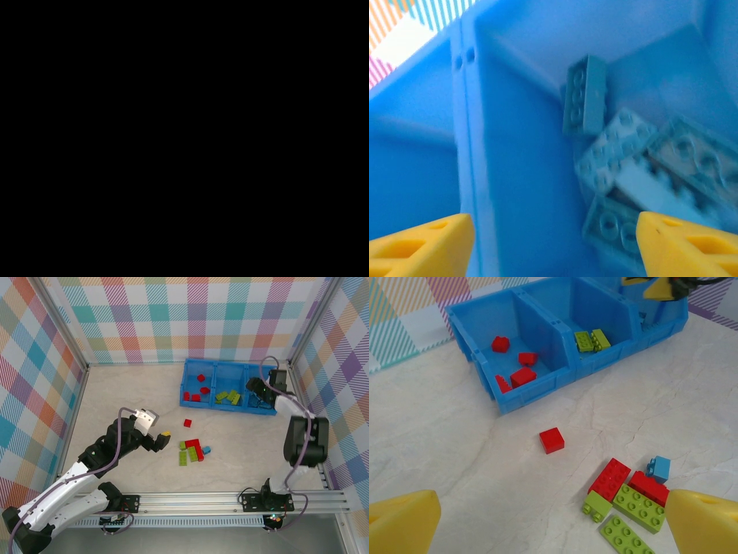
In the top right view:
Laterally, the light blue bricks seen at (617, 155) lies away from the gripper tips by 4.8 centimeters to the right.
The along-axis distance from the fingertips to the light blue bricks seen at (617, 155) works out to 7.9 centimeters.
